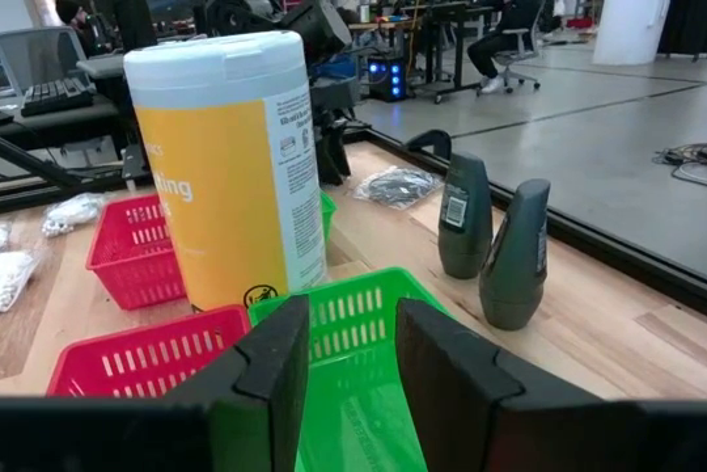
<question>my fingertips and the green tray at x=356, y=432, less than 35 centimetres apart? Yes or no?</question>
<answer>Yes</answer>
